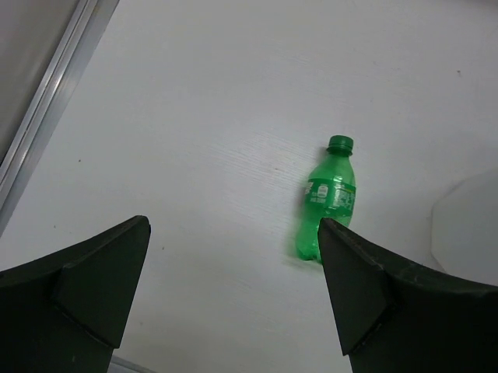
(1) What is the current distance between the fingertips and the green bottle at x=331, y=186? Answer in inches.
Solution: 8.8 inches
